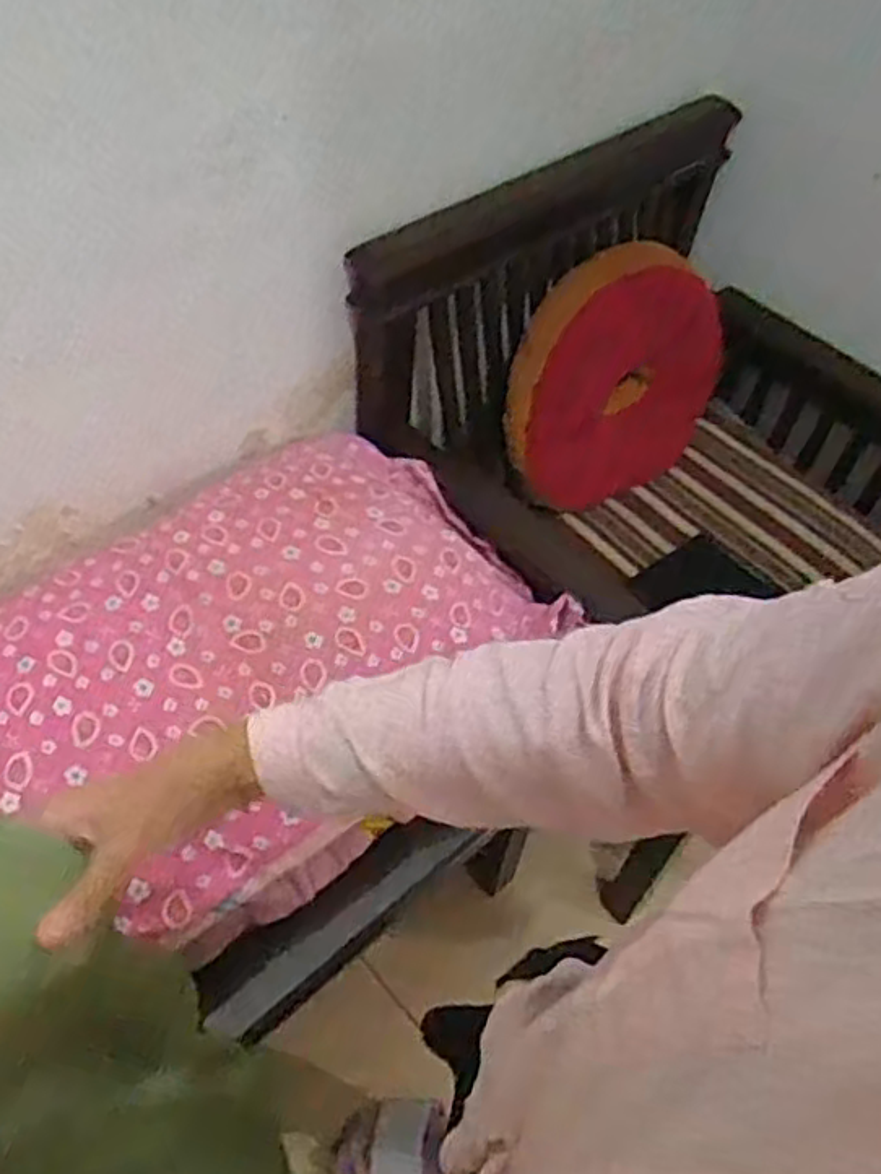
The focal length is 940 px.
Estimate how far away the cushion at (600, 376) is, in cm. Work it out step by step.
Endpoints: (613, 246), (612, 497)
Real size ≈ 36.2 cm
Size in the image = √((613 - 612)² + (497 - 246)²) = 251 px
Distance from the camera = focal length · real size / size in the image = 940 · 36.2 / 251 = 135.6 cm
